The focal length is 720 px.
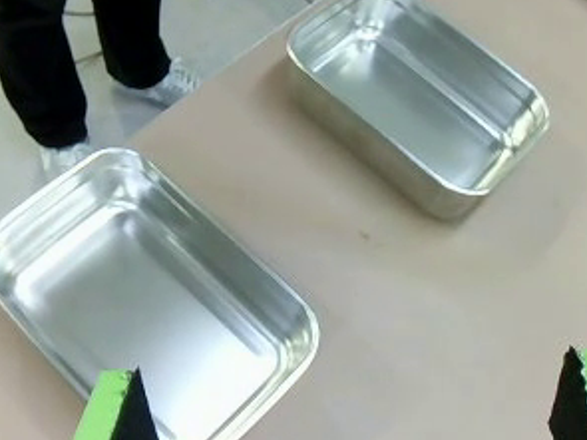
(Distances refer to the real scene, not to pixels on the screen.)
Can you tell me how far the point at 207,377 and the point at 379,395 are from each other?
4.35 inches

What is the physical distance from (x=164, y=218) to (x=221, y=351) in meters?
0.09

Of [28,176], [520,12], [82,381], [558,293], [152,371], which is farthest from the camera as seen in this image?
[28,176]

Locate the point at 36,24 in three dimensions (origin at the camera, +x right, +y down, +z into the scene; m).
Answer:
(-0.430, -0.323, 1.125)

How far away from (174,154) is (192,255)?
8.9 cm

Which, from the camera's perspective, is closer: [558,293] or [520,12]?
[558,293]

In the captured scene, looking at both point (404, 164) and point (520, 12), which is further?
point (520, 12)

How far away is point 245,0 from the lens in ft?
5.94

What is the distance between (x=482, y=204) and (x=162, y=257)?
0.795ft

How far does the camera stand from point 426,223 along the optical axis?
520 mm

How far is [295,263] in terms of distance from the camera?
1.604ft

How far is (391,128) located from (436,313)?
0.493 ft

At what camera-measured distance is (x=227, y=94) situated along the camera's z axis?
1.773ft

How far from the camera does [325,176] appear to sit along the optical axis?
1.715 feet

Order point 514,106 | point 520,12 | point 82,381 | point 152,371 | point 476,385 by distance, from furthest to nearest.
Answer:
point 520,12 > point 514,106 > point 476,385 > point 152,371 > point 82,381

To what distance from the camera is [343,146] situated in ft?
1.75

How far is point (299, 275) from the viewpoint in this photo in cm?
48.5

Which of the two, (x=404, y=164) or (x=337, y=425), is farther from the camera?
(x=404, y=164)

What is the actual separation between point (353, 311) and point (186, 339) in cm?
11.3

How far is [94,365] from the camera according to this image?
430 mm

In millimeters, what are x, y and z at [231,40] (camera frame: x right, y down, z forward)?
(-153, -442, 1742)

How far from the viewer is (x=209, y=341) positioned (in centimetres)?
44.9

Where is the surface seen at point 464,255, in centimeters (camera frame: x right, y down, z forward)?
(12.4, 2.6, 51.3)
